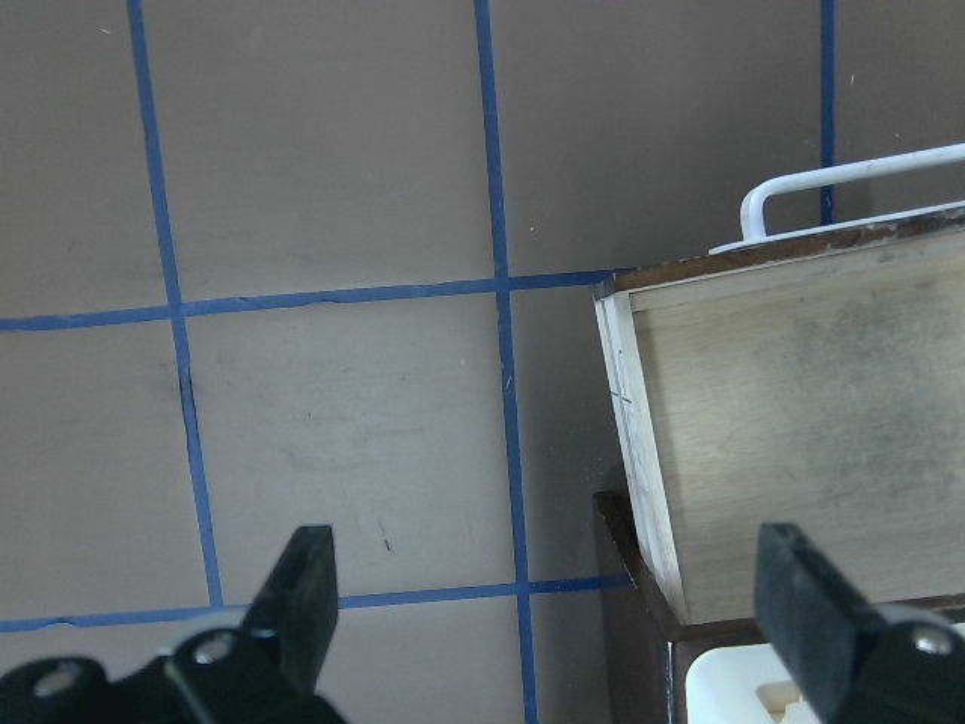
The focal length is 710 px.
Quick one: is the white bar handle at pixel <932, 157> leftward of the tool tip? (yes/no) no
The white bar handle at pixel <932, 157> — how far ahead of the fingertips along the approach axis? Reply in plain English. Along where the gripper points, the separation between its tips and the white bar handle at pixel <932, 157> is 9.5 in.
